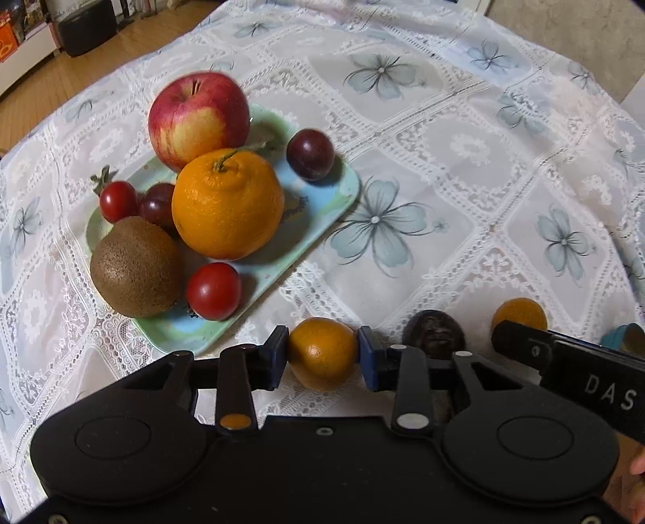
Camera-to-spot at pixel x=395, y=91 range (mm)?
264
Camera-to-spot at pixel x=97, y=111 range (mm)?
244
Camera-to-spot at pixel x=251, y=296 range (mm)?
177
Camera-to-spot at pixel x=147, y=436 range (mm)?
48
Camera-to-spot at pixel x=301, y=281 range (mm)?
187
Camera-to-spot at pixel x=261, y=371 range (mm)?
99
